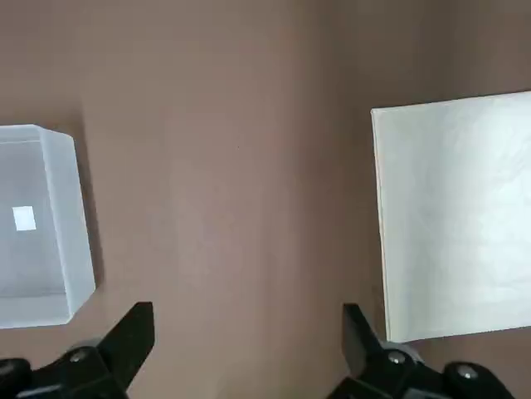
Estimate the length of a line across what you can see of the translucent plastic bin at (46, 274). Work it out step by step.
Real size ≈ 31.4 cm
Edges: (47, 130), (47, 324)
Size in pixels = 324 - 130 = 194 px
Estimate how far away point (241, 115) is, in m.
0.58
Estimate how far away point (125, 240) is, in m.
0.61
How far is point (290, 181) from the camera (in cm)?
60.4
